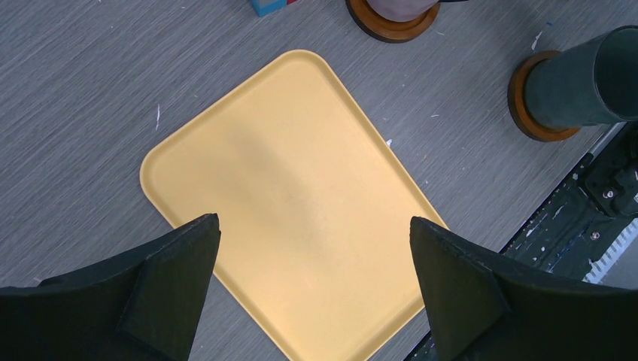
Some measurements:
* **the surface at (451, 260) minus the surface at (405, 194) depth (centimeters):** -26.3
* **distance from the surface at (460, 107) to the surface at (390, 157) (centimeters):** 10.9
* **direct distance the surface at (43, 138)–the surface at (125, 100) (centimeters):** 8.1
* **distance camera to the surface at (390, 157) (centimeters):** 35.4
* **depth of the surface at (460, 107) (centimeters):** 37.9
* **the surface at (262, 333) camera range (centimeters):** 34.0
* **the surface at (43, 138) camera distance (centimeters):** 30.1
